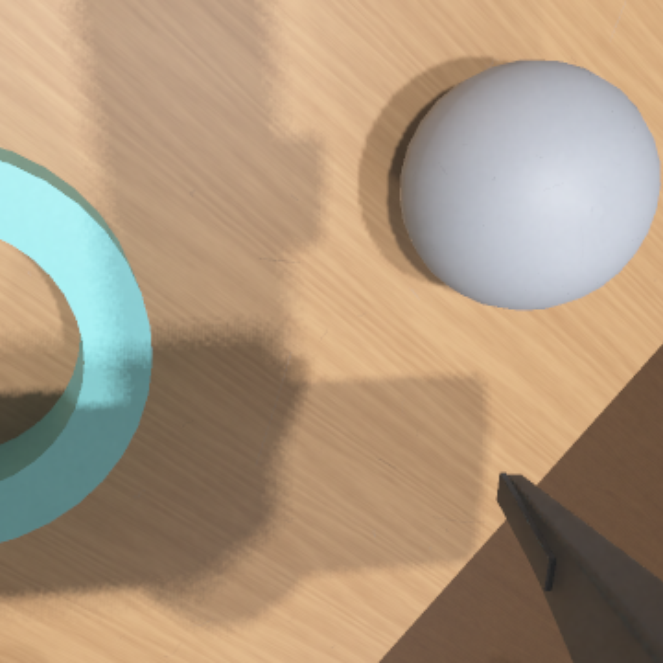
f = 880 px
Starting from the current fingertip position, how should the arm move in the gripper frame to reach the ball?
right by 0.071 m / up by 0.050 m / forward by 0.053 m
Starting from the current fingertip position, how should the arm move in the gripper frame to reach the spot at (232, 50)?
right by 0.001 m / up by 0.077 m / forward by 0.103 m
